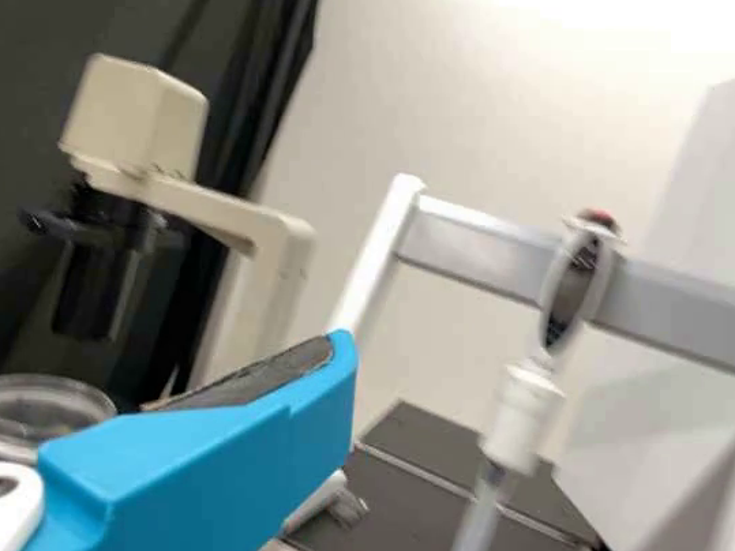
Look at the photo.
How much farther pixel 427,321 is than pixel 351,307 from the camera: 82.3cm.
Seen from the camera, of pixel 334,239 and pixel 514,233 the further one is pixel 334,239.
The image puts pixel 60,218 at a depth of 39.5cm.
Taking depth into account, pixel 191,135 and pixel 427,321 are 87.8cm apart.
